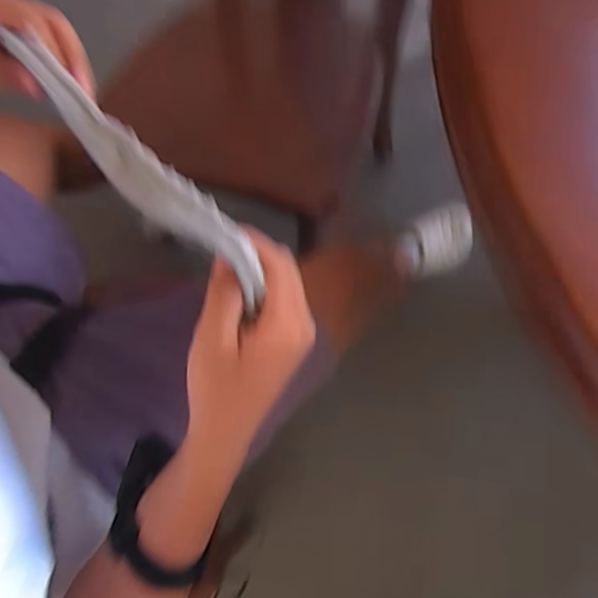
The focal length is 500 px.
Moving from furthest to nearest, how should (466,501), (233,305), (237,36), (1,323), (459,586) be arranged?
1. (466,501)
2. (459,586)
3. (237,36)
4. (1,323)
5. (233,305)

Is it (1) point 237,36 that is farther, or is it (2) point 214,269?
(1) point 237,36

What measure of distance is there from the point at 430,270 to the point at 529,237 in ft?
2.211

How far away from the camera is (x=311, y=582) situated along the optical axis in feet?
4.022

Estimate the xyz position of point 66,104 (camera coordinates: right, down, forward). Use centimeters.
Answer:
(-14.9, -12.5, 31.9)

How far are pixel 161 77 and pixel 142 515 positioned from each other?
0.933 meters

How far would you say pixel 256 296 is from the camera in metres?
0.302

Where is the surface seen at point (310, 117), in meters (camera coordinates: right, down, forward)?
(0.024, -0.383, 1.048)

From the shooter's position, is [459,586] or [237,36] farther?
[459,586]

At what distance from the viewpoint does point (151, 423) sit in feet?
1.627

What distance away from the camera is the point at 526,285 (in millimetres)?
420

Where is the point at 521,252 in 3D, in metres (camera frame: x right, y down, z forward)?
(0.186, -0.039, 0.417)

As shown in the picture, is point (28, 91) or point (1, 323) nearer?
point (28, 91)

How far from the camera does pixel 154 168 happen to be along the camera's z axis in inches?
12.31

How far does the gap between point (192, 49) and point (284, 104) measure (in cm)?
20.9

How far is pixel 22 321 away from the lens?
54.5 cm

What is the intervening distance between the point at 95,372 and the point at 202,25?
29.26 inches

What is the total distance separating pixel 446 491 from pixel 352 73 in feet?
3.478

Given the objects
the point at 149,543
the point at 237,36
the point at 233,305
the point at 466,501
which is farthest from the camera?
the point at 466,501

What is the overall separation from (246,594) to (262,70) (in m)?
1.201

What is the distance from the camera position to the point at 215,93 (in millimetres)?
1041

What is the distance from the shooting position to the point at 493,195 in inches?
17.26

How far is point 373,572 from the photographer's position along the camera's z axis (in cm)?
123.1
